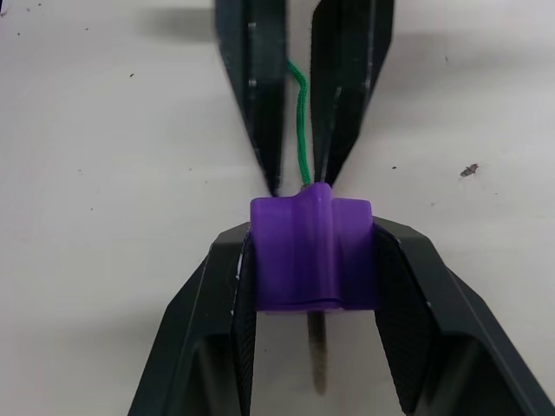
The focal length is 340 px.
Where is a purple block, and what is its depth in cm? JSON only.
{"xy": [310, 236], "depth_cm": 7.9}
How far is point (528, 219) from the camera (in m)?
0.112
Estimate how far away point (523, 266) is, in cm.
10.6
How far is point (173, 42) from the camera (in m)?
0.129
